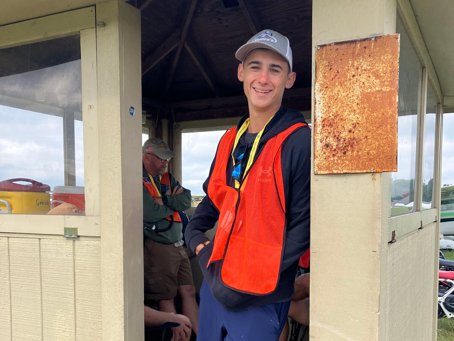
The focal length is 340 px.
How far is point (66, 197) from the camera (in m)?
2.01
